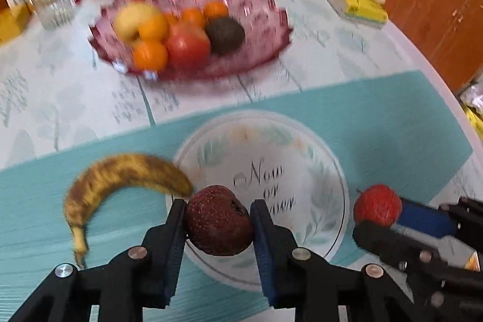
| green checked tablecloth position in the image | No green checked tablecloth in view. |
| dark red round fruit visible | YES. |
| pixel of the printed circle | 269,178 |
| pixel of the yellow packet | 357,1 |
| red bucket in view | NO. |
